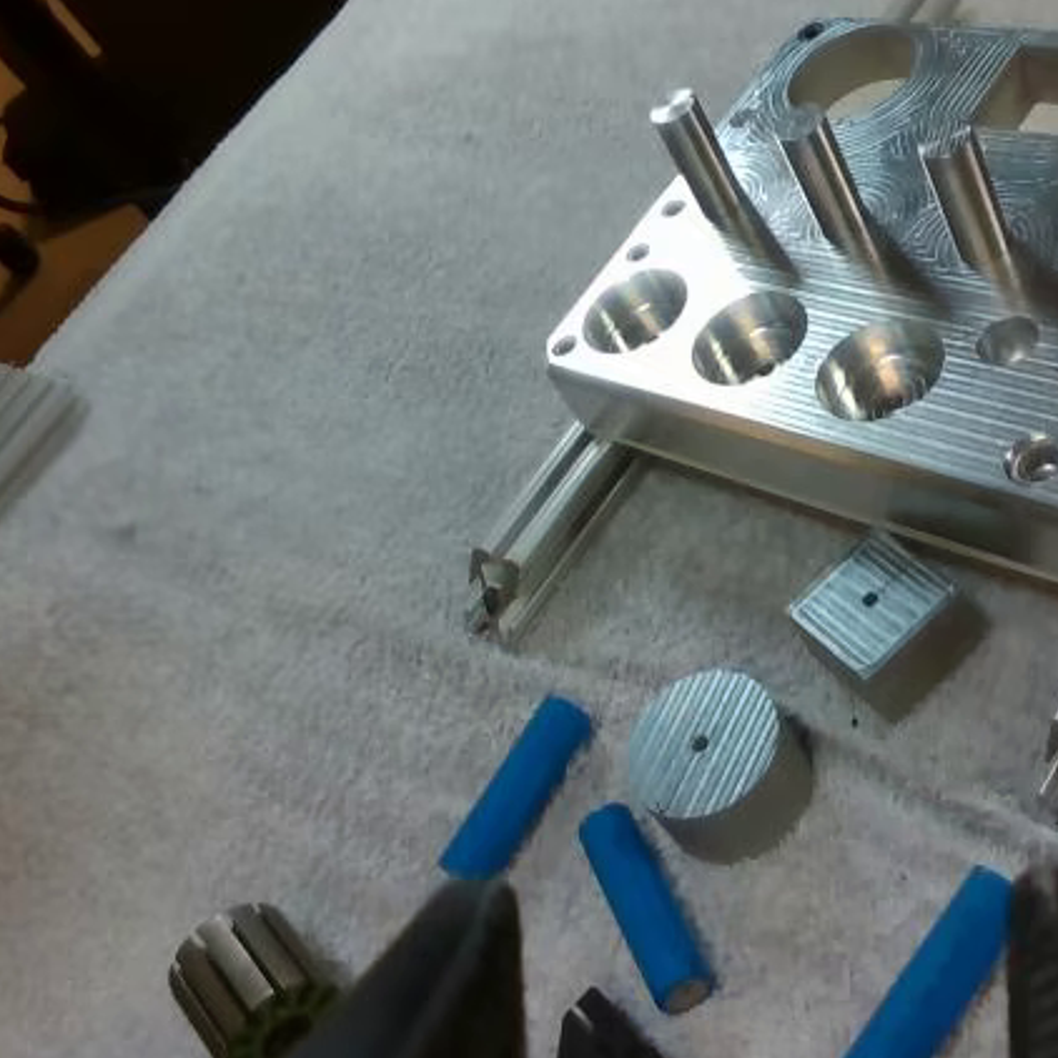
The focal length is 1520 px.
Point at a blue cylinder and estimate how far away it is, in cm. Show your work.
Position in the image: (623, 858)
Endpoints: (598, 811), (692, 1006)
Size in the image = sqrt((692 - 598)^2 + (1006 - 811)^2) = 216 px
Physical size ≈ 6.5 cm
Depth = focal length * physical size / size in the image = 1520 * 6.5 / 216 = 45.7 cm
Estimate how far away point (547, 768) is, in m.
0.486
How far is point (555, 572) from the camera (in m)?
0.544
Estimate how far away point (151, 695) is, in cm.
60.1
